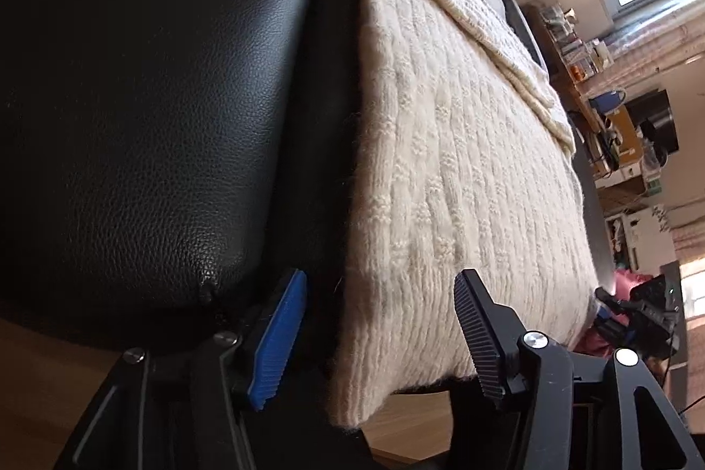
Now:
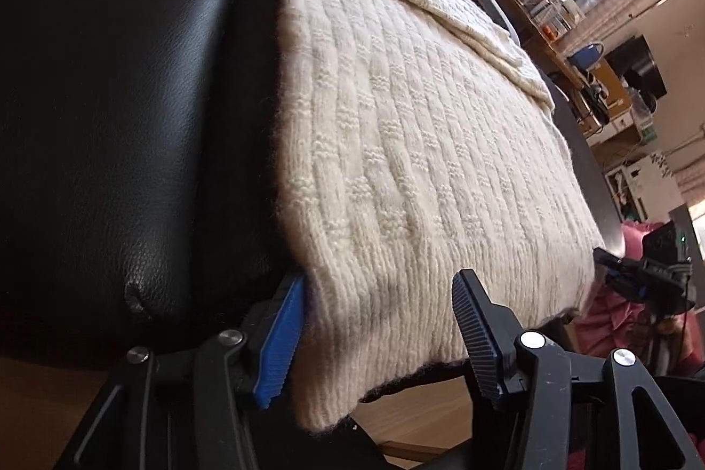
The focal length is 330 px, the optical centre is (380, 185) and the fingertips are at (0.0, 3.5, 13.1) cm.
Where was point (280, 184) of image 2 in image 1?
[363, 198]
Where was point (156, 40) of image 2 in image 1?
[239, 29]
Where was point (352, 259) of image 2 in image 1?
[405, 277]
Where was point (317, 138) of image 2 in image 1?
[397, 161]
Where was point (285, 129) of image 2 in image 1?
[374, 148]
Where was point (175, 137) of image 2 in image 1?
[255, 134]
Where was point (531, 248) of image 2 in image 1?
[543, 286]
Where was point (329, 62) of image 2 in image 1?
[411, 89]
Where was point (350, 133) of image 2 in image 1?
[419, 160]
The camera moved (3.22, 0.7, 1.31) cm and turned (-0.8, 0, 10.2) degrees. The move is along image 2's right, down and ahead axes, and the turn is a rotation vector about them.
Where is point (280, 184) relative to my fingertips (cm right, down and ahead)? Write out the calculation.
Same point in image 1: (363, 198)
Lens distortion: small
Without the rotation = (363, 198) rotated by (0.8, 0, -10.2) degrees = (365, 196)
Shift in x = 365 − 280 = 85 px
Pixels from centre = 365 − 380 = -15 px
Depth = (focal length × move right − pixels from centre × move ahead) / shift = (330 × 3.22 − (-15) × 1.31) / 85 = (1062.6 − (-19.65)) / 85 = 1082.25 / 85 = 12.7 cm
Right of the camera ≈ -4.0 cm
Down from the camera ≈ 0.0 cm
From the fingertips = (right, down, depth) − fingertips = (-4.0, 0.0, 12.7) − (0.0, 3.5, 13.1) = (-4.0, -3.5, -0.4) cm
Between the fingers? no
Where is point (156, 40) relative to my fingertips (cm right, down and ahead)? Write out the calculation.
Same point in image 1: (239, 29)
Lens distortion: too large to triangulate
Depth by eye ≈ 13.1 cm
Right of the camera ≈ -11.8 cm
Down from the camera ≈ -7.6 cm
From the fingertips = (right, down, depth) − fingertips = (-11.8, -7.6, 13.1) − (0.0, 3.5, 13.1) = (-11.8, -11.1, 0.0) cm
Between the fingers? no
